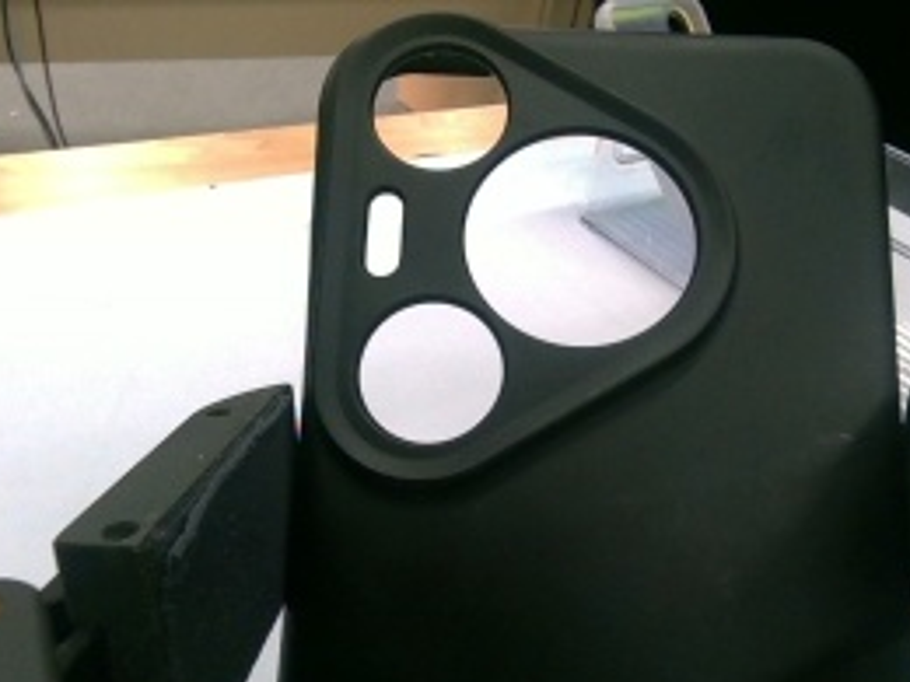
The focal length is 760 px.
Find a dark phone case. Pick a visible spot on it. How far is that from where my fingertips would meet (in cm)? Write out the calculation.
Where the fingertips would meet: at (586, 433), depth ~ 11.2 cm
Dark phone case: at (603, 655), depth ~ 8.6 cm
Ahead = object depth - fingertip depth = 8.6 - 11.2 = -2.6 cm
Right of the fingertips ~ 0.0 cm
Down from the fingertips ~ 2.5 cm
Straight-line distance = sqrt(ahead**2 + right**2 + down**2) = sqrt((-2.6)**2 + 0.0**2 + 2.5**2) = 3.6 cm
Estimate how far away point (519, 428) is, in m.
0.090
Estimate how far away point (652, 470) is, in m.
0.089
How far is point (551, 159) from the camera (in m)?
0.460
